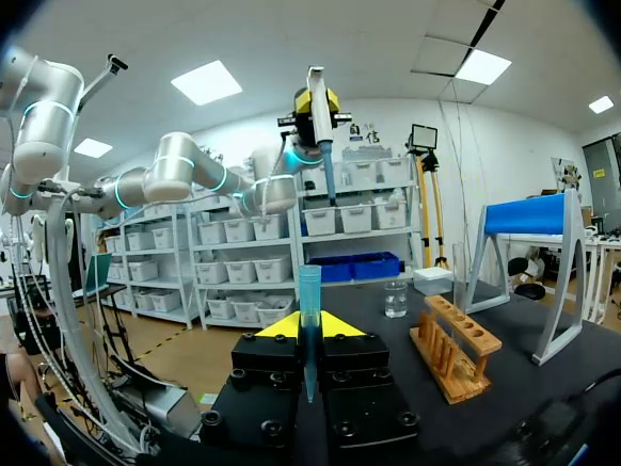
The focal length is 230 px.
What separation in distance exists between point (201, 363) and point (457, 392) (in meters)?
1.930

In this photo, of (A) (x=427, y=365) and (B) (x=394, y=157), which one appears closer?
(A) (x=427, y=365)

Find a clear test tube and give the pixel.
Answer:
(459,276)

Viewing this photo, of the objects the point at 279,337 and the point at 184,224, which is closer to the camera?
the point at 279,337

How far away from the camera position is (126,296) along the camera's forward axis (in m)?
2.532

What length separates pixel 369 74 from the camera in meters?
1.958

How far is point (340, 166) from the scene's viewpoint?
78.75 inches

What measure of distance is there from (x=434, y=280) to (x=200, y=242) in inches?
100.95

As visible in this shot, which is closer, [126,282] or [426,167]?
[426,167]

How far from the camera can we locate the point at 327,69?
1898 mm

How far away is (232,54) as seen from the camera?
4.872 feet

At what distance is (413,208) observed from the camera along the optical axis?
7.472 feet

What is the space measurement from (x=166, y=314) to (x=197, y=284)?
0.788 meters

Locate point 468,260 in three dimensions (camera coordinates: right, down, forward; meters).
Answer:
(1.980, 0.350, 2.297)

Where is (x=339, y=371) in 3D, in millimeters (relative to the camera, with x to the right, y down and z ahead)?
(11, 54, 75)

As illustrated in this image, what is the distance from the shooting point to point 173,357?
151.7 centimetres

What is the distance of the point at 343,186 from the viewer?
1.986 metres

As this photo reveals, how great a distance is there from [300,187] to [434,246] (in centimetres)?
169.0

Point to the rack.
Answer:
[456, 351]
